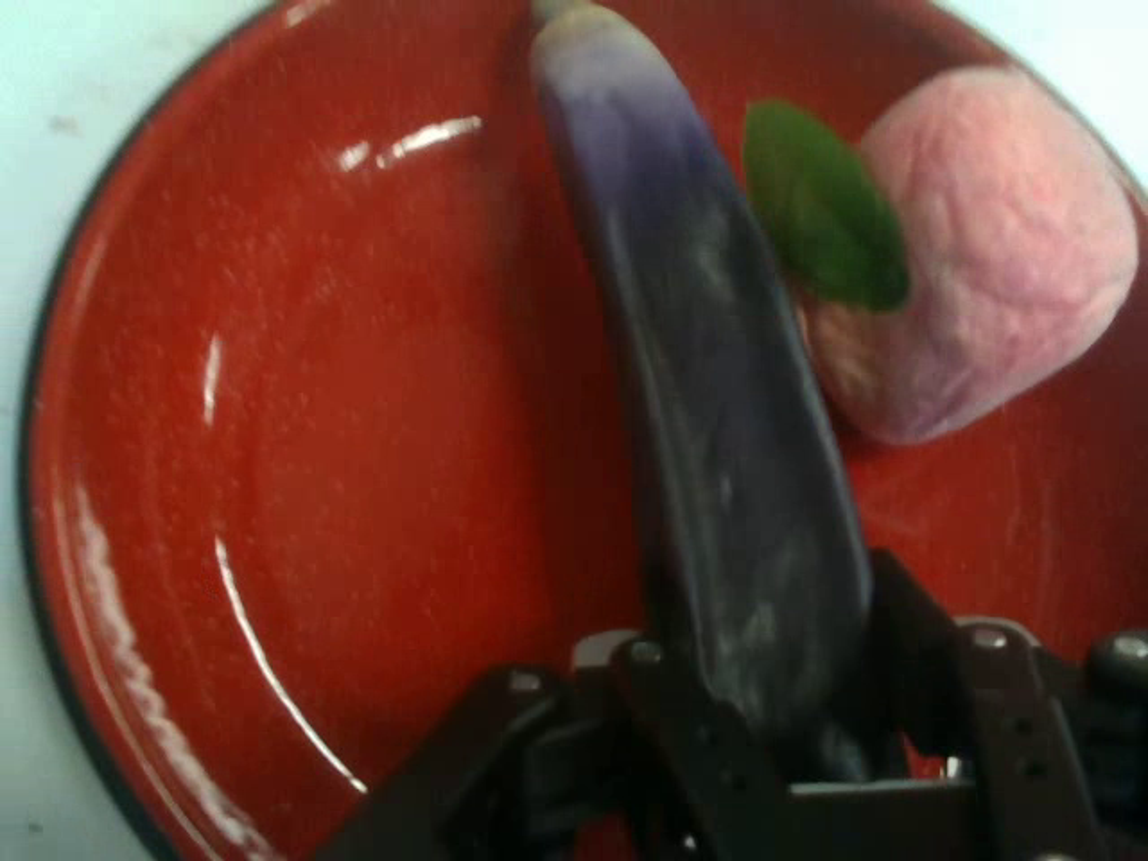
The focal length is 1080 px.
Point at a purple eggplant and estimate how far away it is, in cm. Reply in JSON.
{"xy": [720, 433], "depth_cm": 17.1}
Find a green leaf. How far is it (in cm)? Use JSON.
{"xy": [826, 201], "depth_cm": 21.5}
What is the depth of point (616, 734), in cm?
13.3
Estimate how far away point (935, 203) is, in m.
0.203
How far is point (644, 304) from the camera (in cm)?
17.9
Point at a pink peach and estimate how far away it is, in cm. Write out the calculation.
Position in the image: (994, 262)
Opposite edges: (865, 137), (1047, 380)
Size in pixels = sqrt((1047 - 865)^2 + (380 - 137)^2) = 304 px
True size: about 6.0 cm
Distance from the camera = focal length * true size / size in pixels = 1080 * 6.0 / 304 = 21.3 cm
